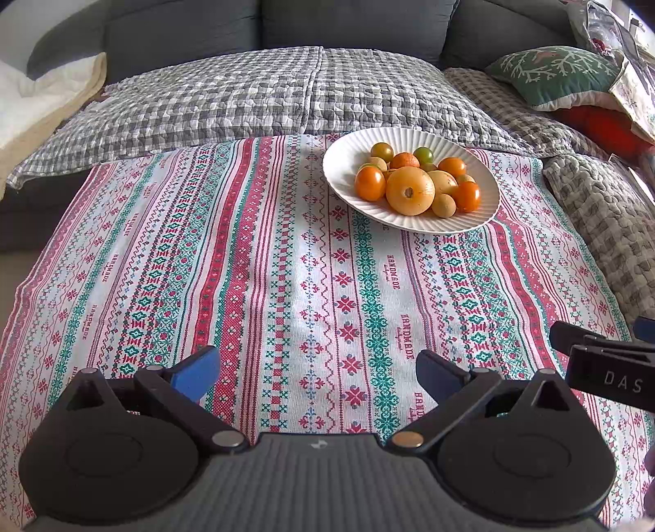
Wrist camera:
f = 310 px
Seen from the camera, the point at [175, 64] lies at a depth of 71 cm.
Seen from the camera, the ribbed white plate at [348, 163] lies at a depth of 35 cm.
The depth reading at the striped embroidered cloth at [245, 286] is 27 cm.
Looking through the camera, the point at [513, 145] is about 39 cm away.
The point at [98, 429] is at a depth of 5 cm.
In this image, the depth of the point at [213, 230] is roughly 32 cm.
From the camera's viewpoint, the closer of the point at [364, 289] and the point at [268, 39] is the point at [364, 289].
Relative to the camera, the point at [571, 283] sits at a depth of 26 cm.
